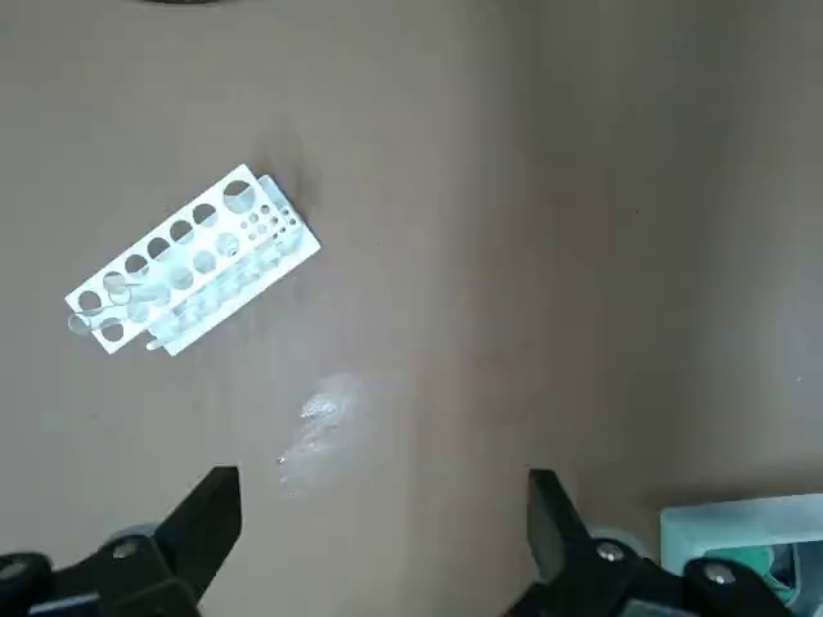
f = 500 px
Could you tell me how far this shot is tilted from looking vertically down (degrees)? 9 degrees
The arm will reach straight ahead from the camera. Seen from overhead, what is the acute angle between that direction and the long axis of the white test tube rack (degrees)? 59 degrees
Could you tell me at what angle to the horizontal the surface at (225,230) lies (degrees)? 3 degrees
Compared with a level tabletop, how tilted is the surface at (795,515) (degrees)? 87 degrees
